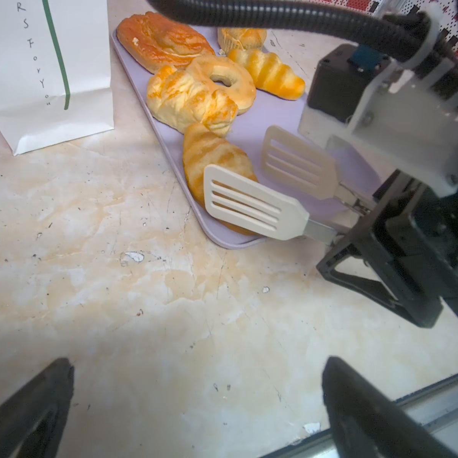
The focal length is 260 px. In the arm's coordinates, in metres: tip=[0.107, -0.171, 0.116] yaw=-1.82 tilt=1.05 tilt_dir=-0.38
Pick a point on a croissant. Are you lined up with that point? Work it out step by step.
Croissant: pixel (276, 78)
Going straight down, the gripper lands at: (160, 390)
Offset right in the image ~ 0.147 m
Offset up in the image ~ 0.381 m
Image right, in the arm's axes = (cos(yaw), sin(yaw)) = (cos(-1.82), sin(-1.82)) = (-0.247, -0.969)
Image up, in the arm's axes = (-sin(yaw), cos(yaw)) = (0.969, -0.247)
Move = offset right * image right + offset up * image up = 0.147 * (-0.247, -0.969) + 0.381 * (0.969, -0.247) = (0.333, -0.237) m
New position = tip + move = (0.107, -0.171) + (0.333, -0.237) = (0.440, -0.408) m
Distance to move = sqrt(0.333**2 + (-0.237)**2) = 0.409 m
Lined up (within 0.02 m)? 0.409 >= 0.02, so no
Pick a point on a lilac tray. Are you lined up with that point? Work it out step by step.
Lilac tray: pixel (271, 110)
Going straight down, the gripper lands at: (160, 390)
Offset right in the image ~ 0.143 m
Offset up in the image ~ 0.340 m
Image right, in the arm's axes = (cos(yaw), sin(yaw)) = (cos(-1.82), sin(-1.82)) = (-0.247, -0.969)
Image up, in the arm's axes = (-sin(yaw), cos(yaw)) = (0.969, -0.247)
Move = offset right * image right + offset up * image up = 0.143 * (-0.247, -0.969) + 0.340 * (0.969, -0.247) = (0.294, -0.223) m
New position = tip + move = (0.107, -0.171) + (0.294, -0.223) = (0.401, -0.394) m
Distance to move = sqrt(0.294**2 + (-0.223)**2) = 0.369 m
Lined up (within 0.02 m)? 0.369 >= 0.02, so no
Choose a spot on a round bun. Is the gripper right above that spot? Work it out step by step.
Round bun: pixel (209, 69)
Going straight down, the gripper lands at: (160, 390)
Offset right in the image ~ 0.041 m
Offset up in the image ~ 0.365 m
Image right, in the arm's axes = (cos(yaw), sin(yaw)) = (cos(-1.82), sin(-1.82)) = (-0.247, -0.969)
Image up, in the arm's axes = (-sin(yaw), cos(yaw)) = (0.969, -0.247)
Move = offset right * image right + offset up * image up = 0.041 * (-0.247, -0.969) + 0.365 * (0.969, -0.247) = (0.344, -0.130) m
New position = tip + move = (0.107, -0.171) + (0.344, -0.130) = (0.451, -0.301) m
Distance to move = sqrt(0.344**2 + (-0.130)**2) = 0.368 m
Lined up (within 0.02 m)? 0.368 >= 0.02, so no
